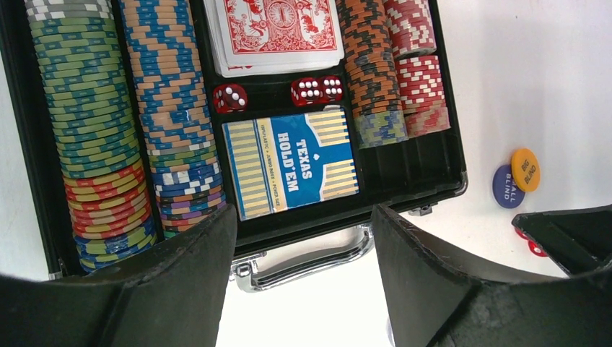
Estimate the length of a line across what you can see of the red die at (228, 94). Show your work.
Real size ~ 1.8 cm
Opposite edges: (227, 83), (231, 111)
Size in the image = sqrt((231 - 227)**2 + (111 - 83)**2) = 28 px
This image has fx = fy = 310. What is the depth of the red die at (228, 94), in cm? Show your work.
Depth = focal length * real size / size in the image = 310 * 1.8 / 28 = 19.9 cm
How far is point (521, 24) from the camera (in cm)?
35.4
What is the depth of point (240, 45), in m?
0.204
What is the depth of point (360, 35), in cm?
22.4
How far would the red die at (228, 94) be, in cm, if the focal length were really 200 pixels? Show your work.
Depth = focal length * real size / size in the image = 200 * 1.8 / 28 = 12.9 cm
